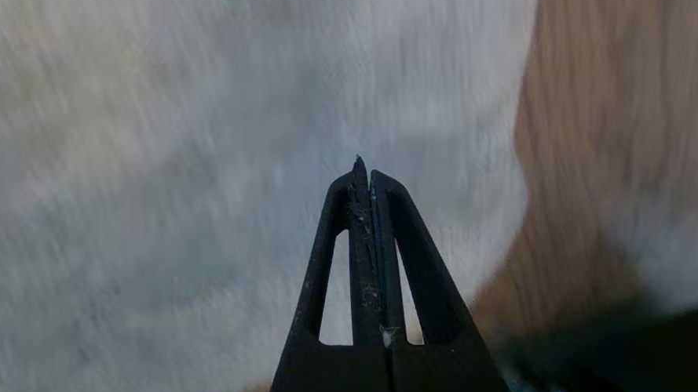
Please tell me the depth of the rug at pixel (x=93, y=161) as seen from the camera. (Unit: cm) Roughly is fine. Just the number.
22
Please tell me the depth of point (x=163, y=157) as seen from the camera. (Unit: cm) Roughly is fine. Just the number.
23
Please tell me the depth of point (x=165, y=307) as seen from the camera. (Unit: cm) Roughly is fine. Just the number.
27
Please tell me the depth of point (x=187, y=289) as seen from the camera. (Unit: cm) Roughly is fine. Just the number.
27
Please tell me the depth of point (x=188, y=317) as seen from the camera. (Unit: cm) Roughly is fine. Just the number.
28
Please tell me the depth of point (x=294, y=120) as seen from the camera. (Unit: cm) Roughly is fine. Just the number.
25
